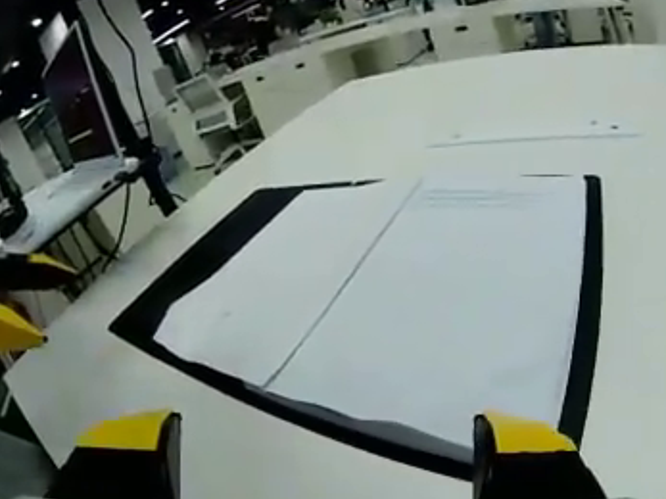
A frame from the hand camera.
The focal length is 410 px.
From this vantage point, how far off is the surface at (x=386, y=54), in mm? The surface at (x=386, y=54) sits about 3382 millimeters away.
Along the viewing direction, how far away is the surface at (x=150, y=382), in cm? That's 33.0 centimeters.
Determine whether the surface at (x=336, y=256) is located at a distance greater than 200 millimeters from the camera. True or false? true
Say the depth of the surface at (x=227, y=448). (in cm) I'd say 24.7 centimeters.
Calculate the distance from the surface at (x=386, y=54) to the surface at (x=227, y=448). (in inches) That's roughly 146.2 inches.
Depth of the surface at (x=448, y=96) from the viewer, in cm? That's 73.1 centimeters.
